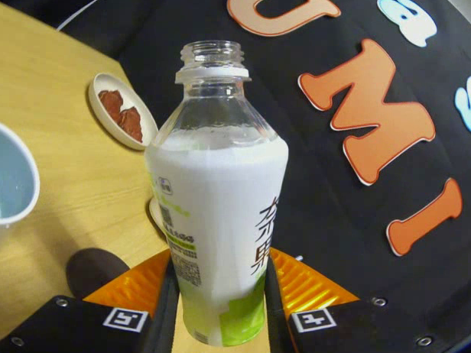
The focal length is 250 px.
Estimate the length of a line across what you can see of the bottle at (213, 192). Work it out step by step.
Actual size ~ 4.7 cm
Opposite edges: (153, 184), (277, 202)
Size in the image = sqrt((277 - 153)**2 + (202 - 184)**2) = 125 px
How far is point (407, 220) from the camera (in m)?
0.495
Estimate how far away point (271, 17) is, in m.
0.609
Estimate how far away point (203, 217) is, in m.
0.085
